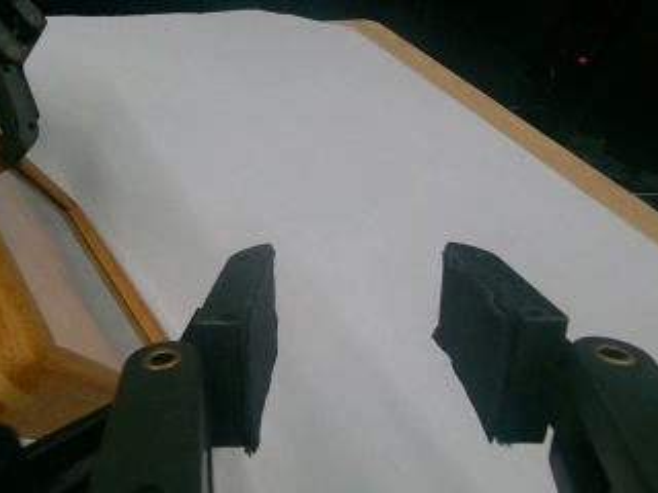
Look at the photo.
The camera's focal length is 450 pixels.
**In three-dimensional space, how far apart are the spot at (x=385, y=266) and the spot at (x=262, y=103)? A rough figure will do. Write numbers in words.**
twenty centimetres

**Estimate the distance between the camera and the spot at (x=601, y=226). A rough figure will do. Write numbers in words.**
thirty-eight centimetres

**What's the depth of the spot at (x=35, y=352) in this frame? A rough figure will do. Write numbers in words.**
seven centimetres

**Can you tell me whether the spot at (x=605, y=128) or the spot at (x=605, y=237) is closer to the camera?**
the spot at (x=605, y=237)

